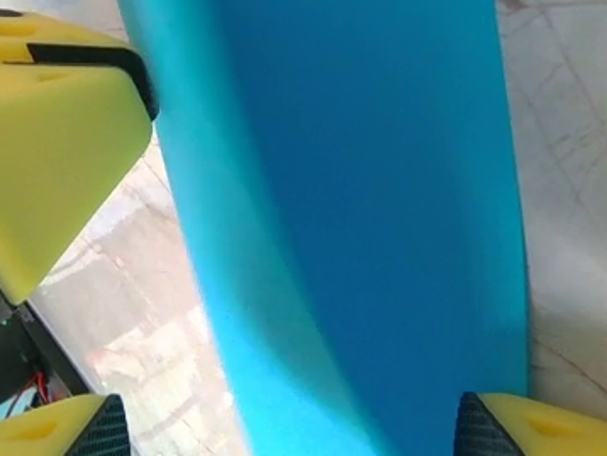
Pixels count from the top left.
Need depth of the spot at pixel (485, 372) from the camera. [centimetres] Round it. About 10 centimetres from the camera.
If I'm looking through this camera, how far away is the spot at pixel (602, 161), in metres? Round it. 0.07 metres from the camera.
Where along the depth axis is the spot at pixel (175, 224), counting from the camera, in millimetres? Depth: 174 millimetres.
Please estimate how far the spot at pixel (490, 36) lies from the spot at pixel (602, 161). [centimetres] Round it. Around 2 centimetres.
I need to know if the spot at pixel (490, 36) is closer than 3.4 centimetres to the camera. No
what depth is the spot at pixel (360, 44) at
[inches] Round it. 3 inches, roughly.
